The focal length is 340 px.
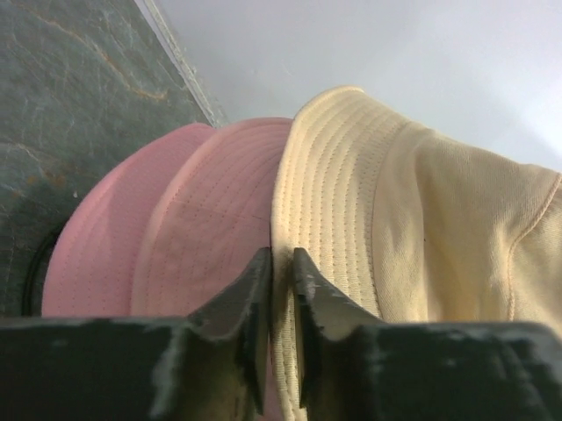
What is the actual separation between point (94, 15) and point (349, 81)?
13.10 inches

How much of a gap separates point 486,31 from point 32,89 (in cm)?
51.8

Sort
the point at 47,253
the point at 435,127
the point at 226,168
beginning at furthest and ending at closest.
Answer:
the point at 435,127, the point at 47,253, the point at 226,168

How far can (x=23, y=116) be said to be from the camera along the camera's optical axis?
0.242m

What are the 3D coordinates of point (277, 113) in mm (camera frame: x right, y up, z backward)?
(-14, 156, -557)

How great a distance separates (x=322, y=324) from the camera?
0.071 meters

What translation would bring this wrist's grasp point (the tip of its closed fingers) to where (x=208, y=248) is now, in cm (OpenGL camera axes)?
(-3.4, 0.1, -1.2)

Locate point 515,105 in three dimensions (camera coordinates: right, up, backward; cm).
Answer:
(37.0, 16.9, -54.8)

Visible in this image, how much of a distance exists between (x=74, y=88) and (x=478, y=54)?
503 mm

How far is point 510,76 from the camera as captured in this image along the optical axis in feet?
1.656

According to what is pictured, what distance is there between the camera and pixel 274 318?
125 mm

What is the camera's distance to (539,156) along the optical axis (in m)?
0.651

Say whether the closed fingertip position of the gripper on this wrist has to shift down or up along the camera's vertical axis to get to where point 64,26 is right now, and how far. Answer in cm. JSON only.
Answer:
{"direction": "up", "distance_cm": 17.7}

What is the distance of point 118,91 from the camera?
346 mm

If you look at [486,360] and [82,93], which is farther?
[82,93]

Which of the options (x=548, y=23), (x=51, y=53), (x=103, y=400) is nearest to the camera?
(x=103, y=400)

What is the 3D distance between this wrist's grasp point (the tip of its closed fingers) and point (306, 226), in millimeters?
17

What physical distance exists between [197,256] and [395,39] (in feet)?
1.432

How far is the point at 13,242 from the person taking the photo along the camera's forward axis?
22.1 centimetres

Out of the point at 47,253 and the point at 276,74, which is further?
the point at 276,74

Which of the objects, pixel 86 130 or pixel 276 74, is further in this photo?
pixel 276 74

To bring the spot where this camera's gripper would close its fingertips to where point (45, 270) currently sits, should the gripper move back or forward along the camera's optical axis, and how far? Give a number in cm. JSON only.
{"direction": "forward", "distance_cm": 8.8}

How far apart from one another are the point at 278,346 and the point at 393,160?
12.0 centimetres

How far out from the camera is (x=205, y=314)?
8.0cm

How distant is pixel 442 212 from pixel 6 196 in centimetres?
27.0

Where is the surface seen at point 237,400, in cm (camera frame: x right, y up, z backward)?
(-0.9, -3.4, -6.0)

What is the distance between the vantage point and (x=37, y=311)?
228 mm
